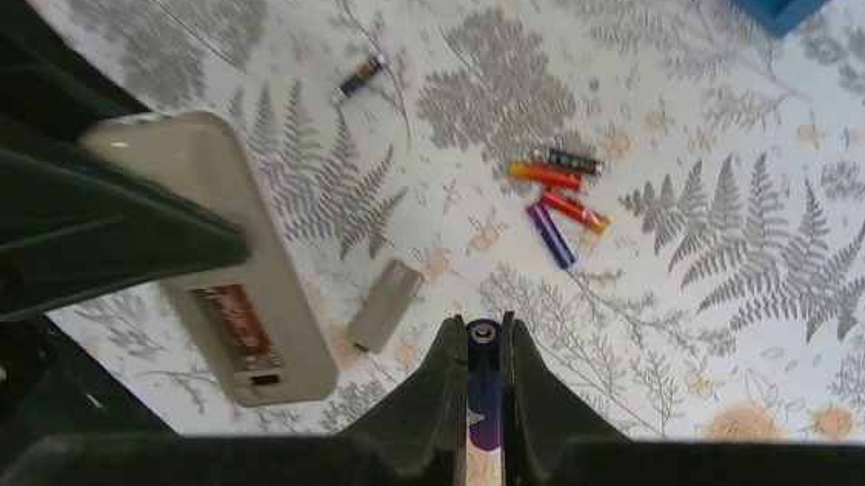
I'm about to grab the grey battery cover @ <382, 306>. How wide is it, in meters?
0.026 m
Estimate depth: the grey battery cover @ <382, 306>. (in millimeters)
370 mm
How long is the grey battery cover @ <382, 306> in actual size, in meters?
0.058 m
